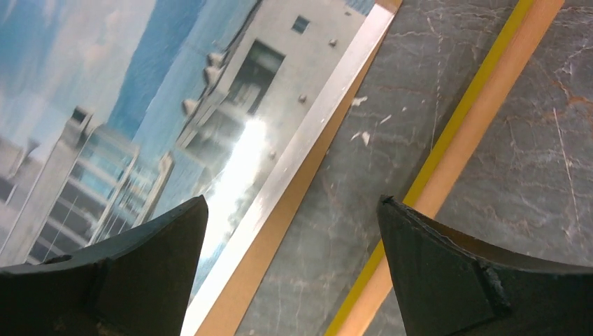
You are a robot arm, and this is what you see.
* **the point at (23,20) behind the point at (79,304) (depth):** 14.8 cm
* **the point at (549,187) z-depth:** 19.1 cm
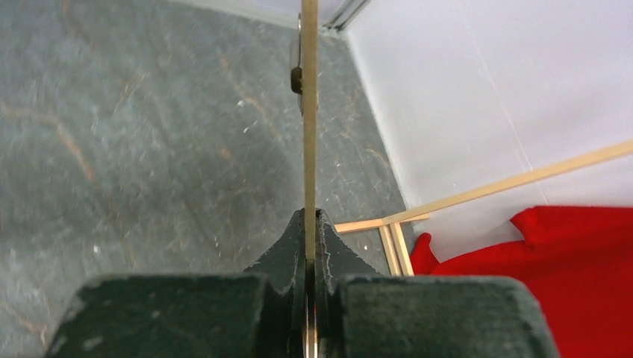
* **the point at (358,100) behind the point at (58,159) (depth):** 35.6 cm
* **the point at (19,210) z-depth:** 31.7 cm
